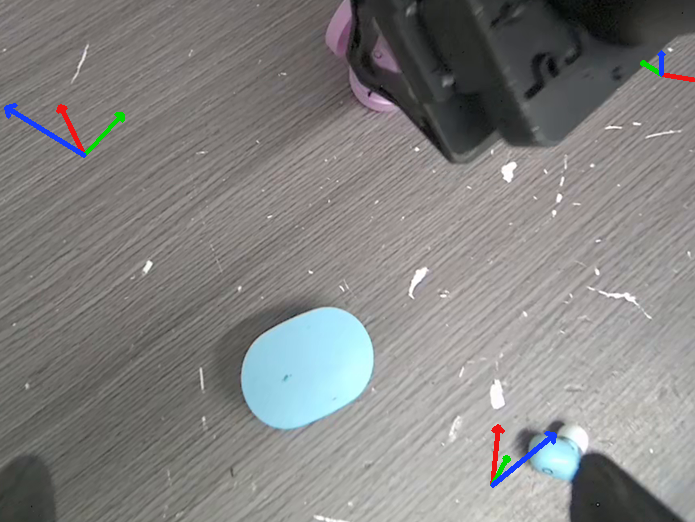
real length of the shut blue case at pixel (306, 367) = 5.8 centimetres
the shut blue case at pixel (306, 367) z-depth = 22.8 centimetres
